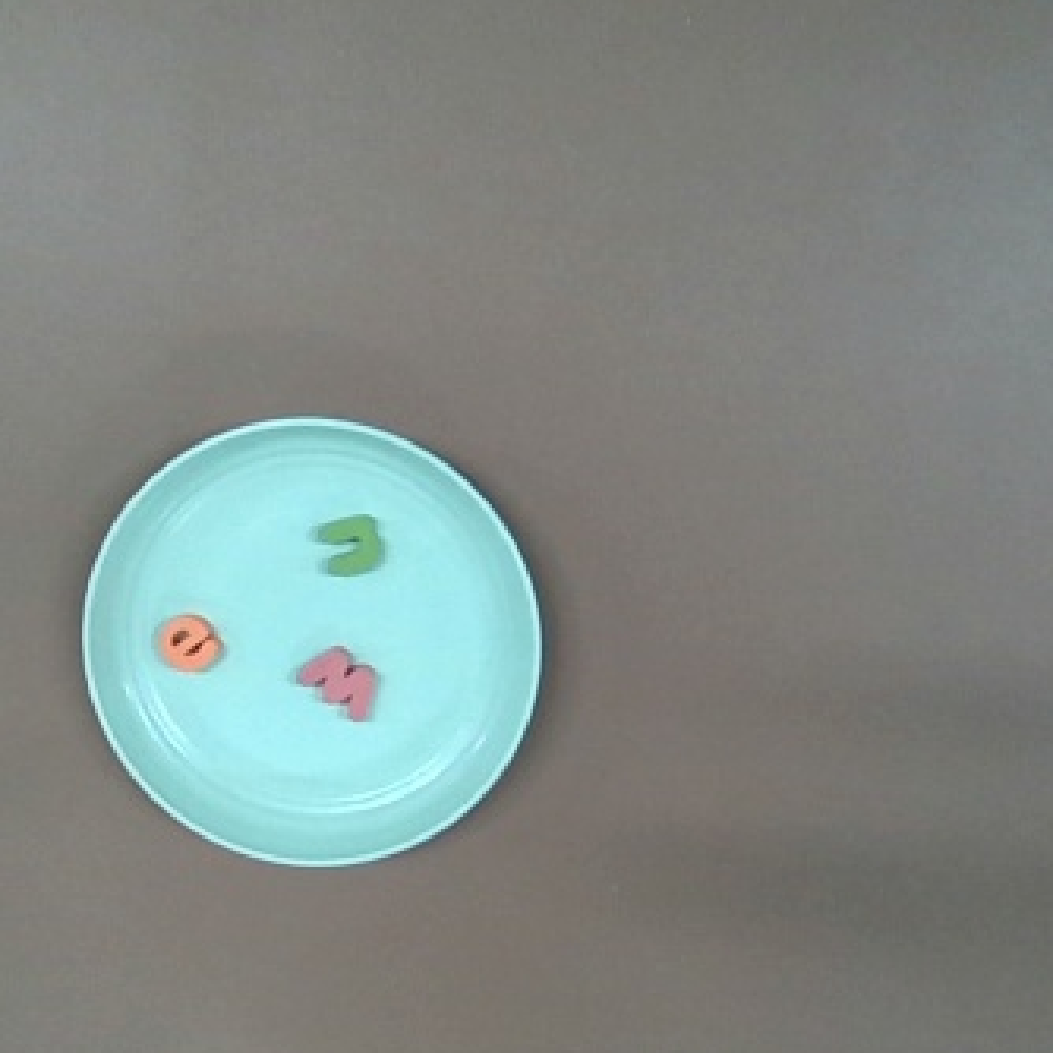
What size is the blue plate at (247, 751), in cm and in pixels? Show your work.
Actual span ~ 19.9 cm
Edge pixels: (83, 643), (540, 643)
Span in the image = 540 - 83 = 457 px
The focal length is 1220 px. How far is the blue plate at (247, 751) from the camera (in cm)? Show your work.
Distance from the camera = focal length * actual span / span in the image = 1220 * 19.9 / 457 = 53.1 cm
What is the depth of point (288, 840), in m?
0.56
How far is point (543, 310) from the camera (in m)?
0.51
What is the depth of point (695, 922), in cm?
57.0
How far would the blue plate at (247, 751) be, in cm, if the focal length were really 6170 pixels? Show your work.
Distance from the camera = focal length * actual span / span in the image = 6170 * 19.9 / 457 = 268.7 cm
